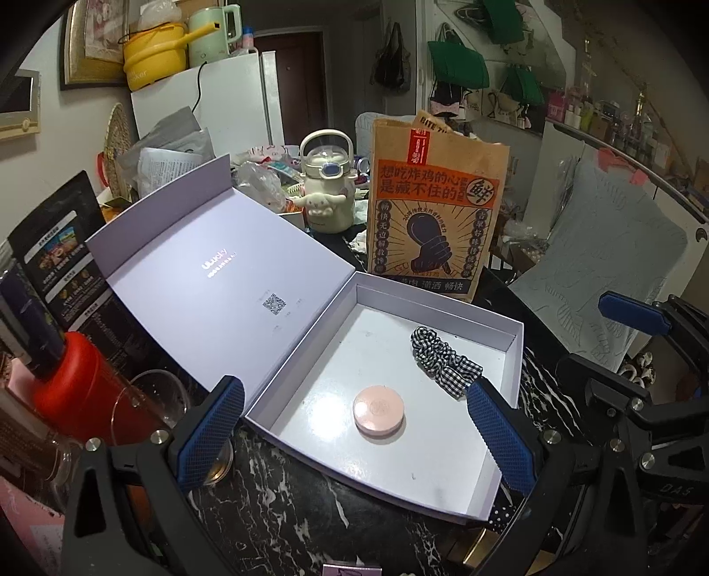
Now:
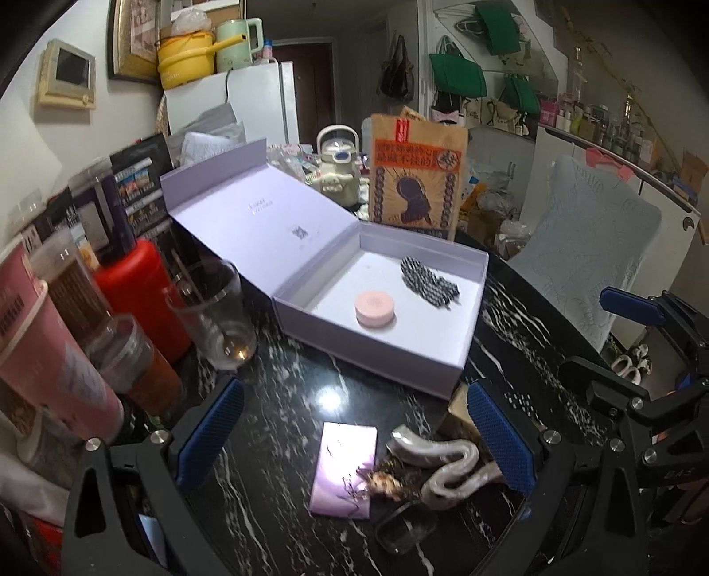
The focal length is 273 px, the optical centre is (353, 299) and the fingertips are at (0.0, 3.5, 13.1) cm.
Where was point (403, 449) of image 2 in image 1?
out of view
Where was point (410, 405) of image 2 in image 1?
[420, 534]
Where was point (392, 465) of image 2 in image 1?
out of view
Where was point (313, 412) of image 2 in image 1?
[308, 544]
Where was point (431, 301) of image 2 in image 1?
[449, 390]
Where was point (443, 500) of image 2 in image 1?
out of view
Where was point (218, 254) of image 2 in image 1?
[165, 349]
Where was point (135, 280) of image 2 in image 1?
[75, 396]
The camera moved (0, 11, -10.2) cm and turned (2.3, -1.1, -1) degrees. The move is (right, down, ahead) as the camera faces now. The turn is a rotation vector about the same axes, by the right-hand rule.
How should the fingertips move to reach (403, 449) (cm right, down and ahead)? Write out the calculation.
Same point in image 1: out of view, so can't triangulate
Estimated depth ≈ 20.2 cm
Right of the camera ≈ 4.2 cm
Down from the camera ≈ 12.6 cm
From the fingertips = (right, down, depth) - fingertips = (4.2, 12.6, 20.2) - (0.0, 3.5, 13.1) = (4.2, 9.1, 7.1) cm
Between the fingers? no
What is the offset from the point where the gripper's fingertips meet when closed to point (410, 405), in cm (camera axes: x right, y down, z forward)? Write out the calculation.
Same point in image 1: (420, 534)
Lens distortion: too large to triangulate
Estimated depth ≈ 26.5 cm
Right of the camera ≈ 6.0 cm
Down from the camera ≈ 11.0 cm
From the fingertips = (right, down, depth) - fingertips = (6.0, 11.0, 26.5) - (0.0, 3.5, 13.1) = (6.0, 7.5, 13.4) cm
Between the fingers? no
